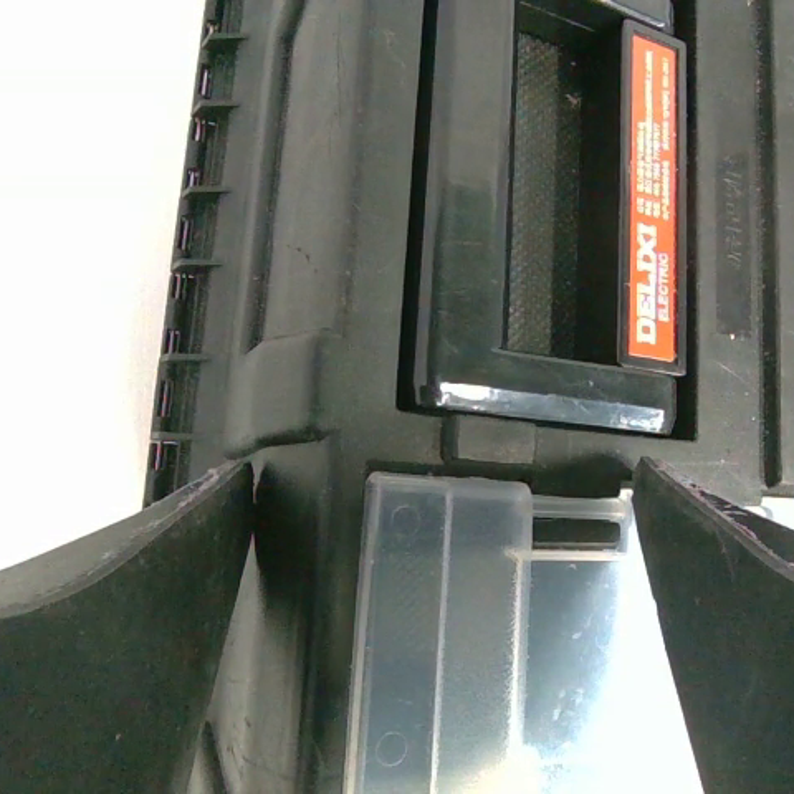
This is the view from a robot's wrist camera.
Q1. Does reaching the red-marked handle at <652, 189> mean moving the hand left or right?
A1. Right.

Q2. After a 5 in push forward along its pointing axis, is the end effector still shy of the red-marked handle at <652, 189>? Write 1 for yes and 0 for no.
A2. 0

